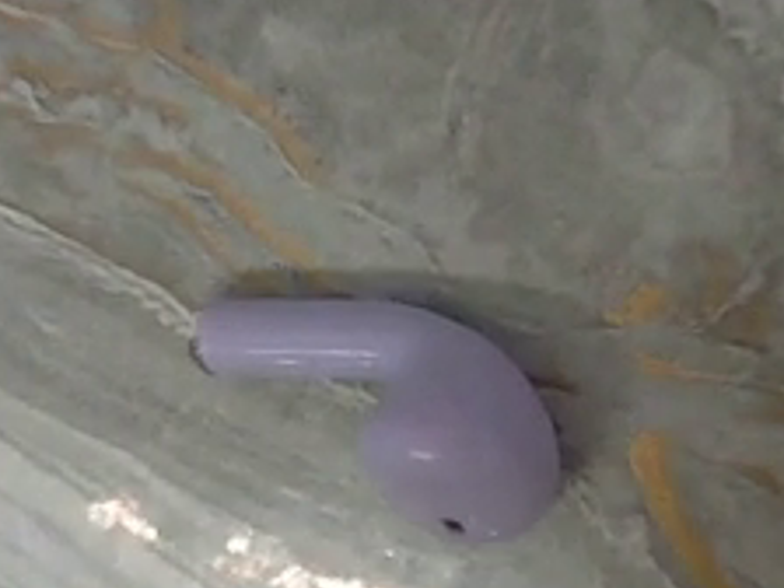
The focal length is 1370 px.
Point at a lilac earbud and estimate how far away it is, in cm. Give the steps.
Pixel: (460, 439)
Edge pixels: (272, 299), (548, 502)
Size in the image = sqrt((548 - 272)^2 + (502 - 299)^2) = 343 px
Physical size ≈ 2.8 cm
Distance from the camera = focal length * physical size / size in the image = 1370 * 2.8 / 343 = 11.2 cm
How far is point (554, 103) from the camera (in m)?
0.10
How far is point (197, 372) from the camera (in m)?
0.12
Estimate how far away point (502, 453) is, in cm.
10.4
